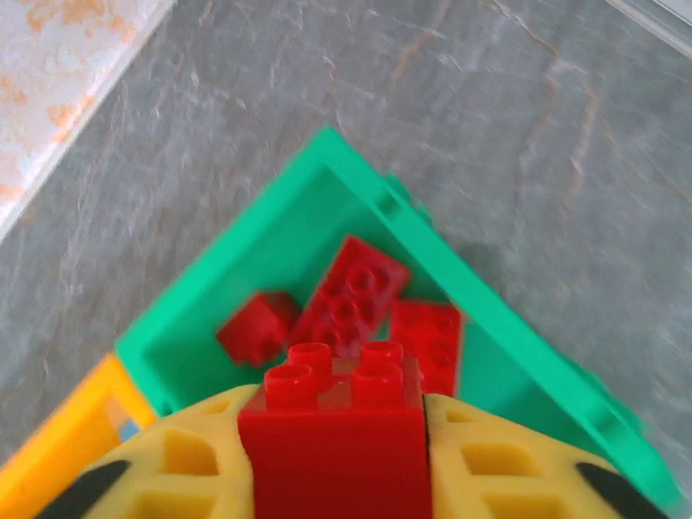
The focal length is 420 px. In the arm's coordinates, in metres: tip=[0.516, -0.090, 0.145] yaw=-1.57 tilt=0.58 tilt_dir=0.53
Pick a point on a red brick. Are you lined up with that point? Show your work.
Red brick: at (333, 427)
Spot straight below the gripper: (420, 344)
Gap right in the picture ≈ 0.007 m (as if seen from straight overhead; perspective puts the point's pixel left of the landing spot)
Gap up in the picture ≈ 0.008 m (as if seen from straight overhead; perspective puts the point's pixel below the landing spot)
Picture right, in the arm's axes = (cos(yaw), sin(yaw)) = (cos(-1.57), sin(-1.57)) = (0.001, -1.000)
Picture up, in the arm's axes = (-sin(yaw), cos(yaw)) = (1.000, 0.001)
Move = gap right · picture right + gap up · picture up = 0.007 · (0.001, -1.000) + 0.008 · (1.000, 0.001) = (0.008, -0.007) m
Goal = tip + move = (0.516, -0.090) + (0.008, -0.007) = (0.524, -0.097) m
Distance to move = √(0.008² + (-0.007)²) = 0.011 m
Lined up (within 0.02 m)? 0.011 < 0.02, so yes
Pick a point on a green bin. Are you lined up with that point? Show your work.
Green bin: at (494, 301)
Spot straight below the gripper: (420, 344)
Gap right in the picture ≈ 0.031 m
Gap up in the picture ≈ 0.023 m
Picture right, in the arm's axes = (cos(yaw), sin(yaw)) = (cos(-1.57), sin(-1.57)) = (0.001, -1.000)
Picture up, in the arm's axes = (-sin(yaw), cos(yaw)) = (1.000, 0.001)
Move = gap right · picture right + gap up · picture up = 0.031 · (0.001, -1.000) + 0.023 · (1.000, 0.001) = (0.023, -0.031) m
Goal = tip + move = (0.516, -0.090) + (0.023, -0.031) = (0.539, -0.121) m
Distance to move = √(0.023² + (-0.031)²) = 0.039 m
Lined up (within 0.02 m)? 0.039 ≥ 0.02, so no
